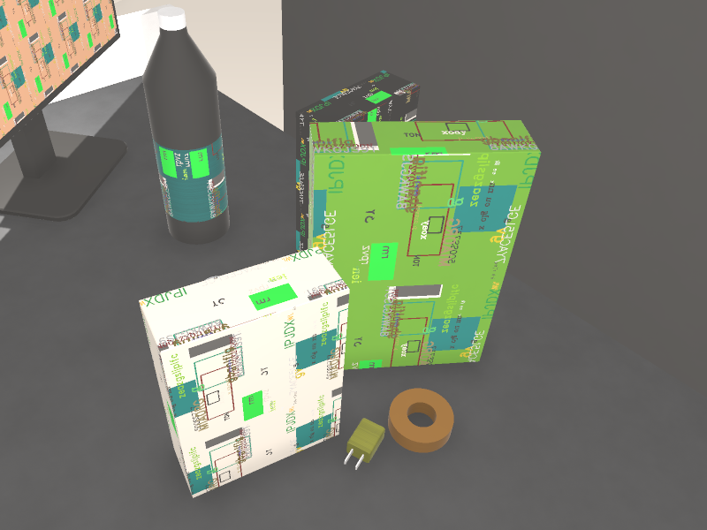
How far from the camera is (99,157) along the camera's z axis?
103.0 centimetres

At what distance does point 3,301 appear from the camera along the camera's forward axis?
31.44 inches

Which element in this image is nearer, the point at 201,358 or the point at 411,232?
the point at 201,358

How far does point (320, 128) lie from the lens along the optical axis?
58.1 cm

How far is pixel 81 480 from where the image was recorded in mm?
628

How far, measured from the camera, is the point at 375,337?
28.22 inches

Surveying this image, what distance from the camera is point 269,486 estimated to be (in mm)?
635

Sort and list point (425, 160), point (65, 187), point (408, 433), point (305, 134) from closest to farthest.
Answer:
point (425, 160), point (408, 433), point (305, 134), point (65, 187)

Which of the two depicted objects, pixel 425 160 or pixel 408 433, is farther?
pixel 408 433

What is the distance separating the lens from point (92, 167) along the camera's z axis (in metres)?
1.009

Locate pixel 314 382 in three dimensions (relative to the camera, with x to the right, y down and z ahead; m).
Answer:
(-0.037, 0.111, 0.599)

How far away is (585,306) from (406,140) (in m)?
0.763

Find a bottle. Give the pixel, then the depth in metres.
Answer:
(186,133), 0.783 metres

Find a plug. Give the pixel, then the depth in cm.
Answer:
(365,441), 65.6 cm

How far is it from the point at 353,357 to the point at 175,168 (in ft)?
1.100

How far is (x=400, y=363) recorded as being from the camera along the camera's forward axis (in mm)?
754

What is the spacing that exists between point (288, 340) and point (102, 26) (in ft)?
2.651

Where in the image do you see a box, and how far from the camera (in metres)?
[250,365], 0.536 metres

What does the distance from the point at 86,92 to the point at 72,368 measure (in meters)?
0.682

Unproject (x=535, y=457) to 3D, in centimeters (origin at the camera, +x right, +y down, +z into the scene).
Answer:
(19.4, 20.5, 67.7)
